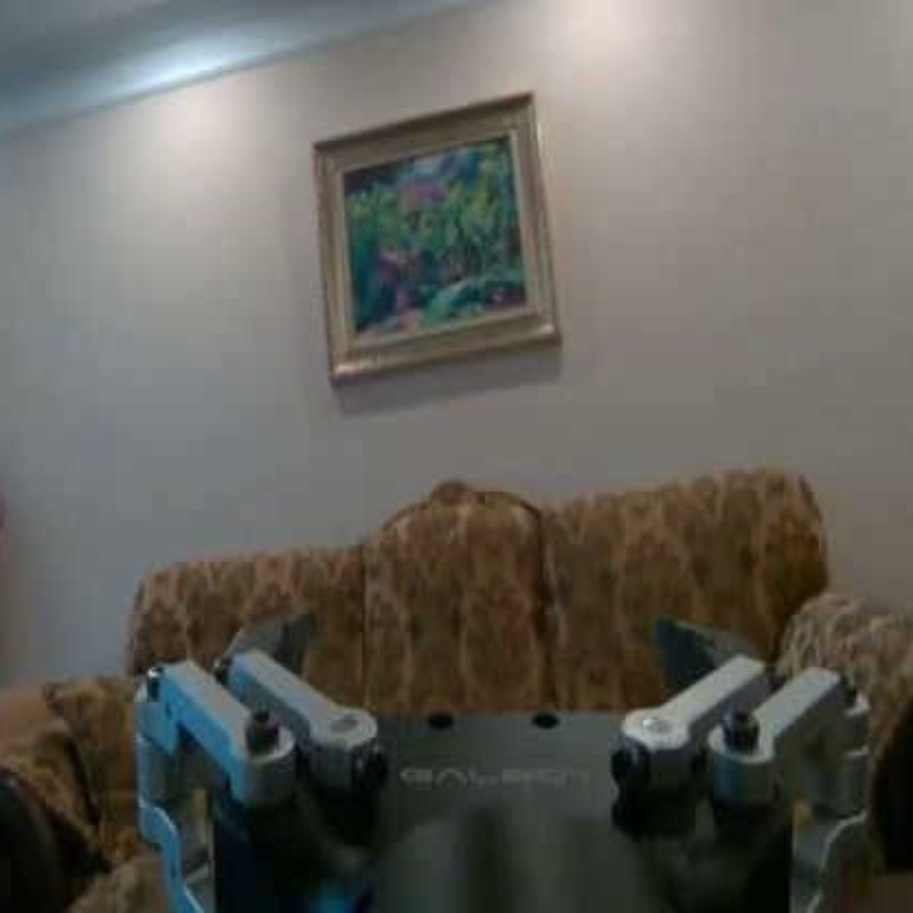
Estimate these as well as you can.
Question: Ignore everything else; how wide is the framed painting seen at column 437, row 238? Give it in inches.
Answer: roughly 31 inches

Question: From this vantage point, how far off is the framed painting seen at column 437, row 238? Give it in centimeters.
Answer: The framed painting seen at column 437, row 238 sits about 247 centimeters away.

